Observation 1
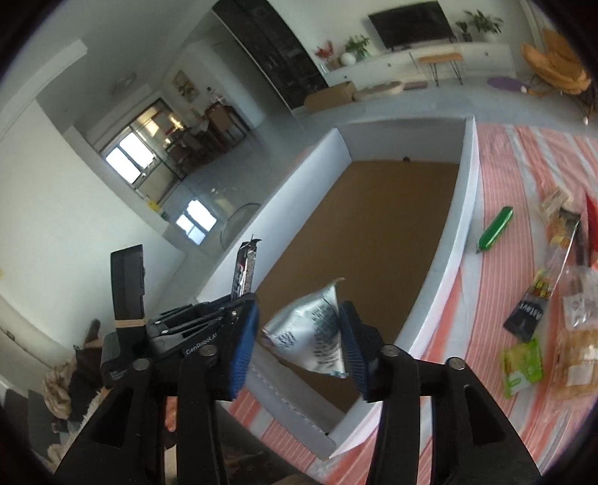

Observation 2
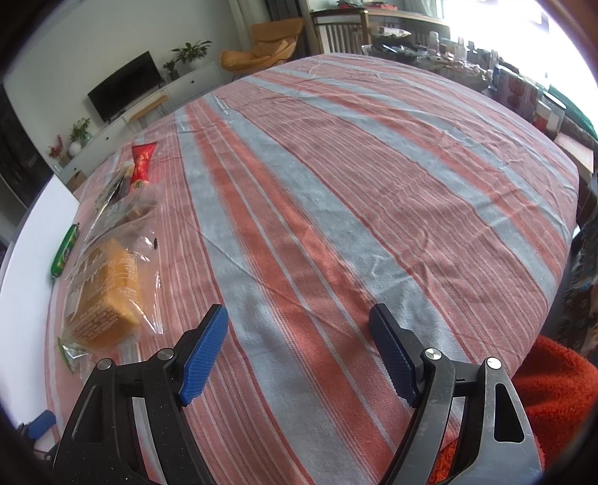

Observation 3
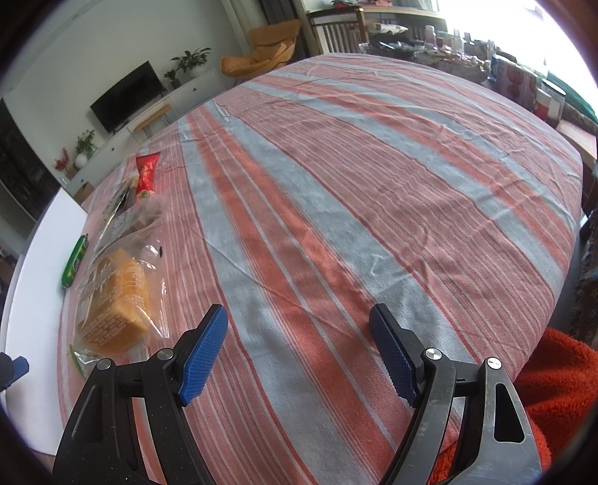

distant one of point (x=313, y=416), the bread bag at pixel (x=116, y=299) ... the bread bag at pixel (x=116, y=299)
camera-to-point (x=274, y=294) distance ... 14.5 cm
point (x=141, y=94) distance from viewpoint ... 181.5 cm
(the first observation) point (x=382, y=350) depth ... 7.6 cm
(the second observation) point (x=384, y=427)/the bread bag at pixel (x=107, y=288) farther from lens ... the bread bag at pixel (x=107, y=288)
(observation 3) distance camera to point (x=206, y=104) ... 48.4 cm
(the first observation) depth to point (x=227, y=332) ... 8.8 cm
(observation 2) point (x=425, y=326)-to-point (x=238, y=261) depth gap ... 5.1 cm
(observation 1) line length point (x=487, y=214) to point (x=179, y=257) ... 244.4 cm
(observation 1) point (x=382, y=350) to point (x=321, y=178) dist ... 41.8 cm
